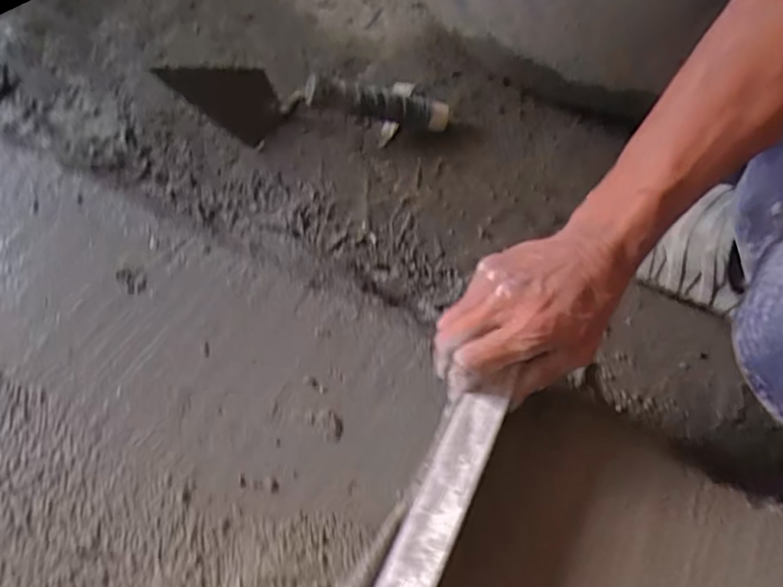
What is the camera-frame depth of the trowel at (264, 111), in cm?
59.0
